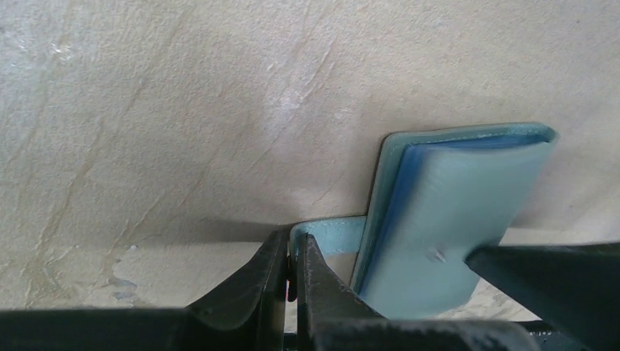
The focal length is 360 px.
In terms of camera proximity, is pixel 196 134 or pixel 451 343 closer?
pixel 451 343

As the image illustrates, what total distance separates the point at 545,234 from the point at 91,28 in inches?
9.60

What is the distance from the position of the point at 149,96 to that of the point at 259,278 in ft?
0.200

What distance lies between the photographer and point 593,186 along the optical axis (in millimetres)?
200

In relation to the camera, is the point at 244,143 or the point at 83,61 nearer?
the point at 83,61

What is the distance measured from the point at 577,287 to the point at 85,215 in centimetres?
19.2

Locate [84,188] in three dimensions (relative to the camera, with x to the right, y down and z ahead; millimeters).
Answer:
(-72, 4, 115)

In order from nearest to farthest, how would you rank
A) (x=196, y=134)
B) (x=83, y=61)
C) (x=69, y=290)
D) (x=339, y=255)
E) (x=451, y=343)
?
(x=451, y=343) → (x=83, y=61) → (x=196, y=134) → (x=69, y=290) → (x=339, y=255)

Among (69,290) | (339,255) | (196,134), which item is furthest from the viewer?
(339,255)

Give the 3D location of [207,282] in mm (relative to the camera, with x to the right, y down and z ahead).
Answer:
(-44, 46, 156)

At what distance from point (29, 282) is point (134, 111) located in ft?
0.260

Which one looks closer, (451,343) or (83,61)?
(451,343)

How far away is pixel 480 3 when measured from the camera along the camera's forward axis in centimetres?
11.8

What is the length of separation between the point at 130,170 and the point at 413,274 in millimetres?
126

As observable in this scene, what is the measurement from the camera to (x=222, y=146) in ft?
0.397

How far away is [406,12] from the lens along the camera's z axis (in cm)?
11.3

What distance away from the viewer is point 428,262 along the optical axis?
0.540 ft

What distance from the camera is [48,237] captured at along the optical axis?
0.121 metres

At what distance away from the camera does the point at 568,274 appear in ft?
0.483

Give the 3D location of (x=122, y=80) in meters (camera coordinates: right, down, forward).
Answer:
(-0.052, -0.026, 0.101)

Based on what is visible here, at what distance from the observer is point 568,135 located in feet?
0.555

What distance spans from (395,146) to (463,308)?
0.525 ft

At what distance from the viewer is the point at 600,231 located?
0.234 meters
